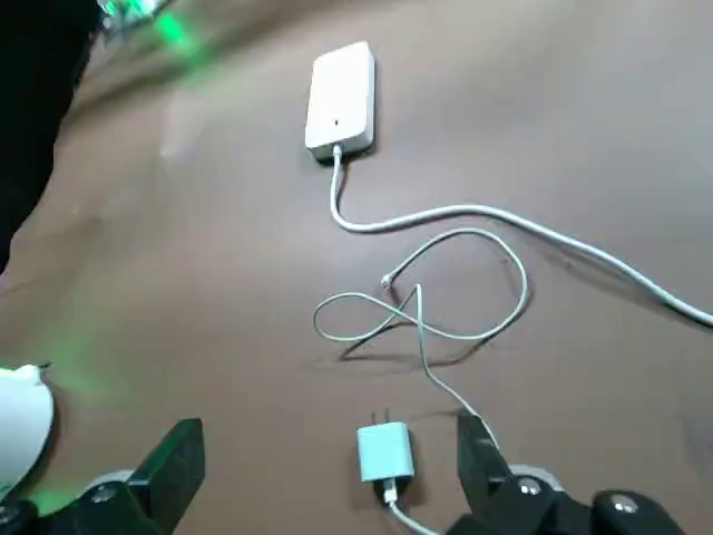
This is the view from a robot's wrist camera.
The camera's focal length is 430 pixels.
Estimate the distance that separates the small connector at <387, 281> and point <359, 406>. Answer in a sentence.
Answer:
It's about 12.9 centimetres.
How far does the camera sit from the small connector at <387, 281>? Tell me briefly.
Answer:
Estimated at 45.5 centimetres.
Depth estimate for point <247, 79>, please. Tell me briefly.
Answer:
Roughly 75.9 centimetres from the viewpoint.
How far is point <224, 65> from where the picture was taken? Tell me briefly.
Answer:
81.6 centimetres from the camera.
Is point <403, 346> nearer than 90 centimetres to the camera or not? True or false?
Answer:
True.
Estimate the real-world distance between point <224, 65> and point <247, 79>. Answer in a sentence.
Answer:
It's about 9.8 centimetres.
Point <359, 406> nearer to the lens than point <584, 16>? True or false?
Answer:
True.
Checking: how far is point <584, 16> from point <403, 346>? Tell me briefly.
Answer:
About 46.7 centimetres, straight-line.
